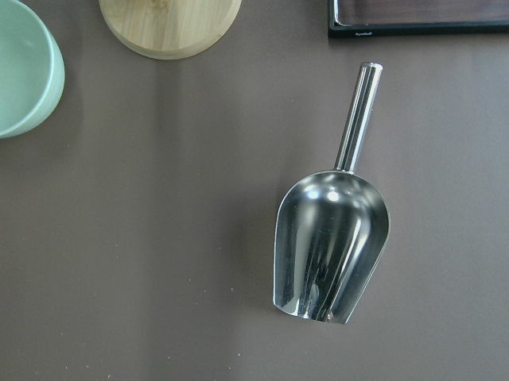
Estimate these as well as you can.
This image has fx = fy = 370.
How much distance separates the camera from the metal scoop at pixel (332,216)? 340 millimeters
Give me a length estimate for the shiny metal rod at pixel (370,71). 92 millimeters
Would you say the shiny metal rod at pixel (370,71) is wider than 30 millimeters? no
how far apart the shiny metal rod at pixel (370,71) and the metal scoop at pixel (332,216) 130 millimeters
